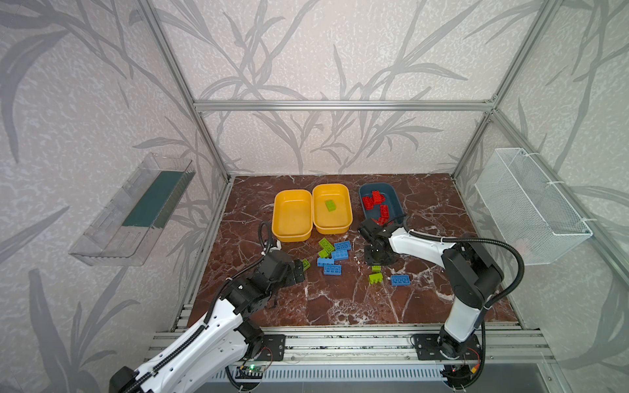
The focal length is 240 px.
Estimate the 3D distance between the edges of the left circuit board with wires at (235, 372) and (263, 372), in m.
0.08
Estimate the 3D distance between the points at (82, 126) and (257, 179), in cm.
70.1
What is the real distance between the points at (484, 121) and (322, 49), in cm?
71.7
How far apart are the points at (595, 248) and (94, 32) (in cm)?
132.5
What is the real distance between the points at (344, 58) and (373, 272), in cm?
78.0
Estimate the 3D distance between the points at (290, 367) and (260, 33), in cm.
105.4
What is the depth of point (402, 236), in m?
0.64
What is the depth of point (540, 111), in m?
0.78
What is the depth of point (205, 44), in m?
0.81
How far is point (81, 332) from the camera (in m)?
0.55
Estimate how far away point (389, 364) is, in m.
0.72
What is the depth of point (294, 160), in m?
1.21
